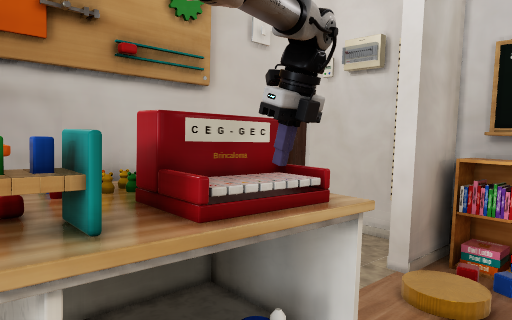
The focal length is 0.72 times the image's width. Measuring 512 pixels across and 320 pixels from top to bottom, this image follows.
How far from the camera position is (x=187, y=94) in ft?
3.444

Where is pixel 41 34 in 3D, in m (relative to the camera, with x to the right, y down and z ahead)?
(-0.442, -0.258, 0.766)

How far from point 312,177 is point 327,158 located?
2.582 m

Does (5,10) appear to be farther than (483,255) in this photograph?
No

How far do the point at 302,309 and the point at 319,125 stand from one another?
2545 millimetres

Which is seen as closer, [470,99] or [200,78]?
[200,78]

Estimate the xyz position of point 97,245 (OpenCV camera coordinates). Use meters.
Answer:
(-0.172, 0.093, 0.403)

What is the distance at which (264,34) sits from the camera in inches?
47.45

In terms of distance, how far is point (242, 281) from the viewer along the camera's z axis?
102.3 cm

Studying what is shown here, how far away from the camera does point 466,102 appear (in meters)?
2.411

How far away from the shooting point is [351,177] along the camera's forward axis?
305.7 cm

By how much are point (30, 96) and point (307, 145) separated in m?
2.766

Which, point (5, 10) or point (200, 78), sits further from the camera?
point (200, 78)

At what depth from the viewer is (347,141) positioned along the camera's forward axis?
10.094 feet

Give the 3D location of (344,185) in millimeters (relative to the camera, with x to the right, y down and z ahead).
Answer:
(740, 213, 3108)

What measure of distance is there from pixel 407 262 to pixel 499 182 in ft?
2.578

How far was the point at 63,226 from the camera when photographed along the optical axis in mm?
476

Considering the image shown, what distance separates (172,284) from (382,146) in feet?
7.277

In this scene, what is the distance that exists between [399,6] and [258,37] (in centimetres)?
198.3

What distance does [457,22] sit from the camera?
233.4cm

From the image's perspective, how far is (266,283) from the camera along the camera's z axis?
953 millimetres

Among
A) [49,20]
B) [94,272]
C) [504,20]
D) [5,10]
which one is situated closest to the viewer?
[94,272]

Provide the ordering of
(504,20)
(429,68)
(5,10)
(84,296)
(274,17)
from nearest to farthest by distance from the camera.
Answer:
(274,17) → (5,10) → (84,296) → (429,68) → (504,20)
